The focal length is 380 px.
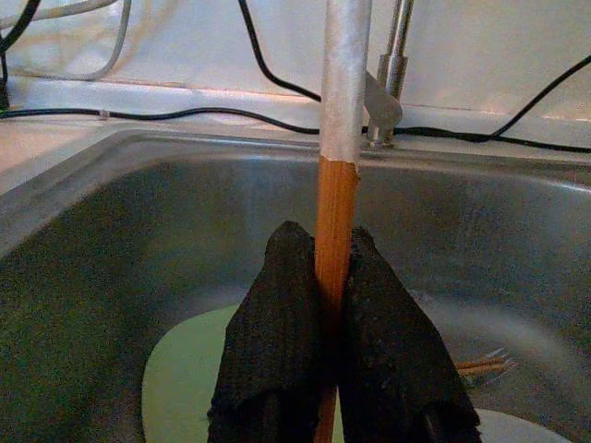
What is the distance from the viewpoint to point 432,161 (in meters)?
0.361

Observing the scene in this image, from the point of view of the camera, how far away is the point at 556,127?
43.0 cm

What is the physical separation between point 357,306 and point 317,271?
0.036ft

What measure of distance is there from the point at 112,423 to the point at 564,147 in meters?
0.530

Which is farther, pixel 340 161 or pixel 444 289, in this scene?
pixel 444 289

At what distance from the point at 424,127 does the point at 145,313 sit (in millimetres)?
353

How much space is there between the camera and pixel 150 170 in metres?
0.302

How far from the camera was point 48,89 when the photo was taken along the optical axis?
0.394 meters

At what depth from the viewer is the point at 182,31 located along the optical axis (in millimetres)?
383

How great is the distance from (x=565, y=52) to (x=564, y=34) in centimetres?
1.8

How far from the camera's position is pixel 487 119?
0.426 meters

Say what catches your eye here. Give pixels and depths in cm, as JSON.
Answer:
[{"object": "slim chopstick", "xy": [336, 198], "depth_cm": 7.2}]

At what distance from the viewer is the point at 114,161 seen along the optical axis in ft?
0.969

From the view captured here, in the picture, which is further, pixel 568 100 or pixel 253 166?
pixel 568 100

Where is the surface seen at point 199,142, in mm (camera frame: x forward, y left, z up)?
(348, 89, 70)

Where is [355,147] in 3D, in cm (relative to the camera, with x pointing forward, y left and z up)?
(7.4, -1.2, 1.4)

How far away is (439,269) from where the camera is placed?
15.47 inches

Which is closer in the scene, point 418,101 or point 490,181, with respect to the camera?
point 490,181
